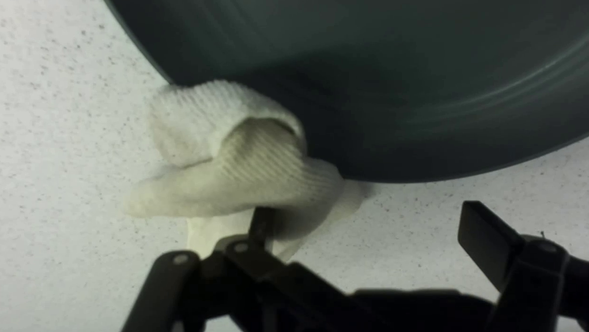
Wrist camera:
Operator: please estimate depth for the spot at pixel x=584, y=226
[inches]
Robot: 10
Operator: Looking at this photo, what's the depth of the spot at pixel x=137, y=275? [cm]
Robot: 30
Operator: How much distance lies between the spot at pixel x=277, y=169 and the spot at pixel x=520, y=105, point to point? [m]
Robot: 0.12
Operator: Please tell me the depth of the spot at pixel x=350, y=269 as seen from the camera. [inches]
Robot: 11
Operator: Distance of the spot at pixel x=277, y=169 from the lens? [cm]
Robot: 13
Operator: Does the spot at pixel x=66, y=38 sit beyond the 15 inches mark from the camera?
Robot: No
